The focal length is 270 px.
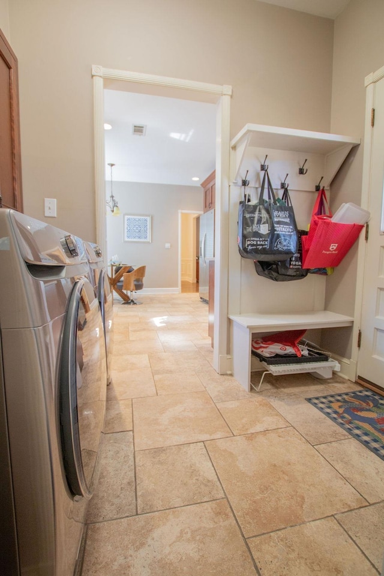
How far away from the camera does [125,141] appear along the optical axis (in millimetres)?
4359

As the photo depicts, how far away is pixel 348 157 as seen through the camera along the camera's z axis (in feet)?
6.84

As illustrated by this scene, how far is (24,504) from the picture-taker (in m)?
0.46

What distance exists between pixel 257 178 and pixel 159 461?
1.93 metres

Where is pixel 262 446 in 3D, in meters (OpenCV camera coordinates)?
(0.35, 0.78, 1.35)

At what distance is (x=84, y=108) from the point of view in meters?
1.81

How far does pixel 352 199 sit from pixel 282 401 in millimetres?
1561

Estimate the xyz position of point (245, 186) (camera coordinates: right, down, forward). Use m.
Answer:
(0.40, -0.76, 2.07)

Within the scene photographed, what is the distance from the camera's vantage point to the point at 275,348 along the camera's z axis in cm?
202

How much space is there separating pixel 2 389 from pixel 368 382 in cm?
224

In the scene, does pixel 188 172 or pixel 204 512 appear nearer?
pixel 204 512

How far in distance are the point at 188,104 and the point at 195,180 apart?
10.6 ft

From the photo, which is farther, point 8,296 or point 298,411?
point 298,411

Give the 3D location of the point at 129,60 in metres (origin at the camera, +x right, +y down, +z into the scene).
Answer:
(-0.43, -1.55, 1.87)

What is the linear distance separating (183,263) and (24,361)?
361 inches

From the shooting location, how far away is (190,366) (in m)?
2.36

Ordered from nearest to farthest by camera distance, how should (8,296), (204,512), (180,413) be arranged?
1. (8,296)
2. (204,512)
3. (180,413)

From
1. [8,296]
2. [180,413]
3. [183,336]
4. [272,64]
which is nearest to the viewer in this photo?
[8,296]

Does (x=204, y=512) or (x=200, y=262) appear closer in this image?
(x=204, y=512)

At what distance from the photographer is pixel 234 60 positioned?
6.72 feet

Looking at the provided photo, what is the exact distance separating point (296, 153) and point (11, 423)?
2.40 meters

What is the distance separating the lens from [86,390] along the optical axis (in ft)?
2.20

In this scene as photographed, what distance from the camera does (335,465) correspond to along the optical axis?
4.01 feet
